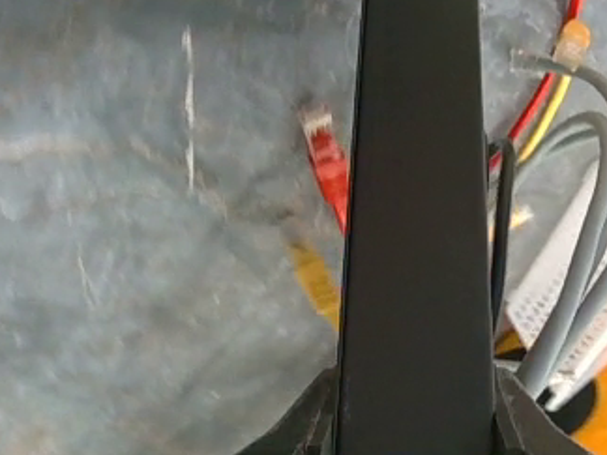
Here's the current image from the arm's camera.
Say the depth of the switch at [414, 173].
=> Around 131mm
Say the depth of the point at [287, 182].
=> Around 313mm
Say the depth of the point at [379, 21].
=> Around 147mm
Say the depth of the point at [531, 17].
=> Around 356mm
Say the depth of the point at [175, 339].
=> Around 337mm
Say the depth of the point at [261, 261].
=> Around 342mm
